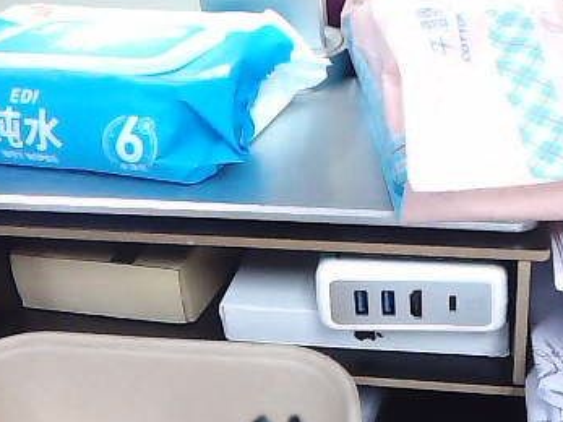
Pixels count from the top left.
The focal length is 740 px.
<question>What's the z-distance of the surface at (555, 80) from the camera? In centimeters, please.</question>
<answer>26 centimeters</answer>
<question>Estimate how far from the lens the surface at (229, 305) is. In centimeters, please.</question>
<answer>34 centimeters</answer>
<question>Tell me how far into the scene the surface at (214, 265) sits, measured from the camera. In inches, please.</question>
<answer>15 inches</answer>
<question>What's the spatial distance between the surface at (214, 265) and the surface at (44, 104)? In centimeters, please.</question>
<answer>11 centimeters</answer>
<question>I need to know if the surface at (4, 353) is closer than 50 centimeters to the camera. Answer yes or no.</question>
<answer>Yes</answer>
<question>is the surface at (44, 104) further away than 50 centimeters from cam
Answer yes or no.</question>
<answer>No</answer>
